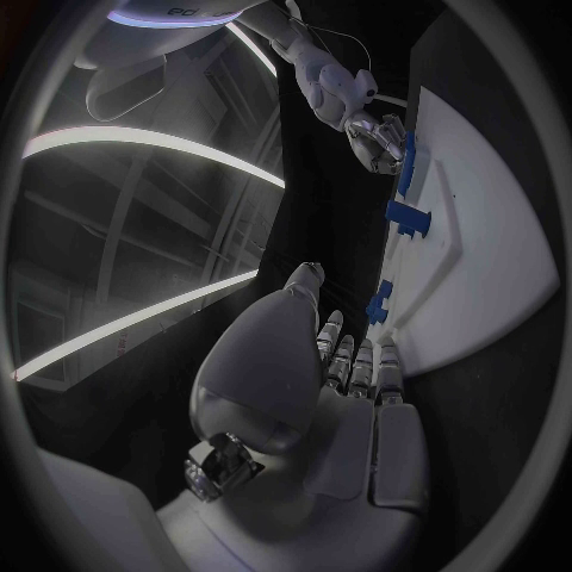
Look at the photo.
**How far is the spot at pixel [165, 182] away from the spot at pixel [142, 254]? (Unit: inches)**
It comes to 30.2 inches.

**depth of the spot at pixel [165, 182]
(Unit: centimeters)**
Looks like 152.6 centimeters.

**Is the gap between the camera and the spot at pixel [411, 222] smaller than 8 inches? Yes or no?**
Yes

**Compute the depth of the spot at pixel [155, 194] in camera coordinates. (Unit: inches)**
I'd say 57.7 inches.

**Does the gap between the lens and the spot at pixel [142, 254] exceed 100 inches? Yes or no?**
No

